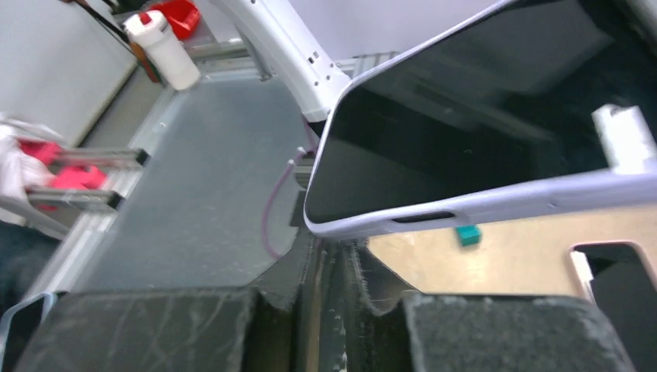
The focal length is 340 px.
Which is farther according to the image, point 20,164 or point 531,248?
point 20,164

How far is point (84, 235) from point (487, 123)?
0.764 meters

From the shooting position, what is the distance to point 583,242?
40.4cm

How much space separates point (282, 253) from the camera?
0.502 metres

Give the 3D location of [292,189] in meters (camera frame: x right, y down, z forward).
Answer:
(-0.071, -0.002, 0.566)

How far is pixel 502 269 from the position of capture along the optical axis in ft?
1.358

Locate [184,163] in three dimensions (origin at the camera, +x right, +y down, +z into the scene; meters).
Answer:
(-0.305, -0.054, 0.678)

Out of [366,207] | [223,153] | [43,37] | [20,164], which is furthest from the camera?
[43,37]

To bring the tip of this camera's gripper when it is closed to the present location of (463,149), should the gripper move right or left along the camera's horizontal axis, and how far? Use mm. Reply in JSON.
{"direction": "right", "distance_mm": 38}

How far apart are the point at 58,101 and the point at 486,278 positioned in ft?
9.067

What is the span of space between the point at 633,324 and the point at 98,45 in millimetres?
3087

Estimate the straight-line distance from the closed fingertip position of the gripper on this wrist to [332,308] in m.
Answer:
0.317

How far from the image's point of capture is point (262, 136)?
25.99 inches

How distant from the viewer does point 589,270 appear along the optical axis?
0.379 metres

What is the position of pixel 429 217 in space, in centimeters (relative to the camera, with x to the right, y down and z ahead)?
(2.7, 0.7, 9.5)

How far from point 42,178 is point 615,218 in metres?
1.055

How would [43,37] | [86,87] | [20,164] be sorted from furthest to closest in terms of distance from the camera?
[86,87] → [43,37] → [20,164]

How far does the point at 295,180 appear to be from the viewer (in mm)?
574

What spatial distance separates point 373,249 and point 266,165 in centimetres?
25.9

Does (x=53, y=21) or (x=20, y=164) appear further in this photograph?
(x=53, y=21)

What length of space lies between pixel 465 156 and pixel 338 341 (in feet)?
1.234

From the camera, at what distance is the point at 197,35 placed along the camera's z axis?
107.2 cm

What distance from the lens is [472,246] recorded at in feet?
1.445

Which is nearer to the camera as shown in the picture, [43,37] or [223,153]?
[223,153]

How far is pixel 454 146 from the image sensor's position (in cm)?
9.6

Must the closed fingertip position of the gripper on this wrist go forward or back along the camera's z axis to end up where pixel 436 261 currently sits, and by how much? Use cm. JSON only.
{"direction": "forward", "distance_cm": 29.4}

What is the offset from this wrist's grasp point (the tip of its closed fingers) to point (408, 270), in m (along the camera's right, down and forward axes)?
(0.100, 0.079, 0.297)
